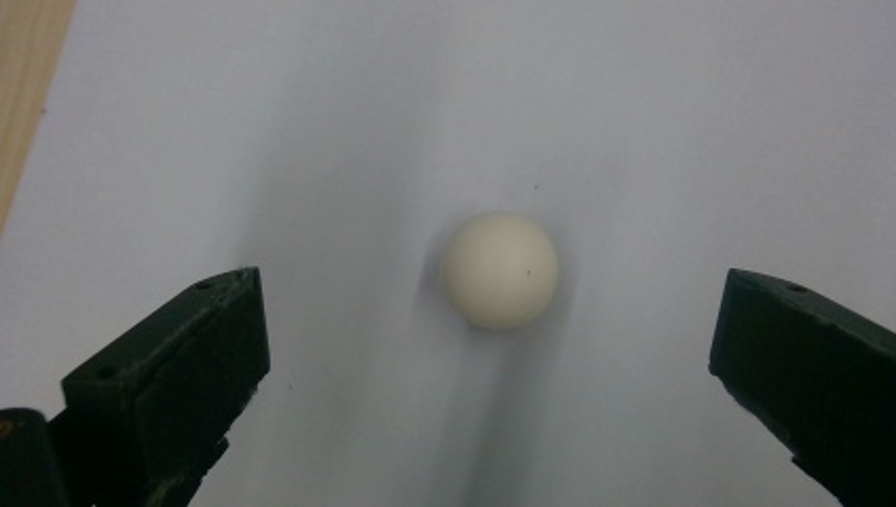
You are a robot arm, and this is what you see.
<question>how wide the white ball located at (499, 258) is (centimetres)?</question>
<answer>3.8</answer>
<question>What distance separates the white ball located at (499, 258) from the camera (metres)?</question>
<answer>0.143</answer>
